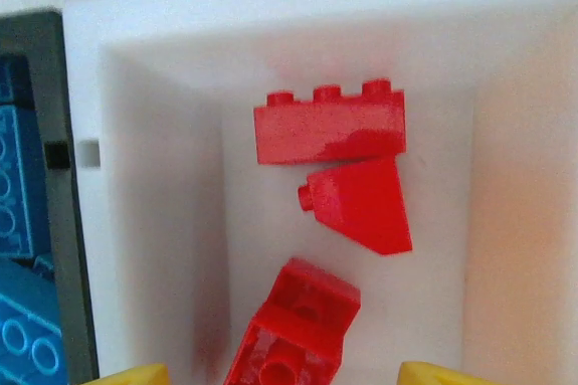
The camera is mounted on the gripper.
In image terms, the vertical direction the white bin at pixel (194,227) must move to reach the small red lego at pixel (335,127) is up.
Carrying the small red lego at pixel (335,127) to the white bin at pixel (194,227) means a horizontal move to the left in the frame.
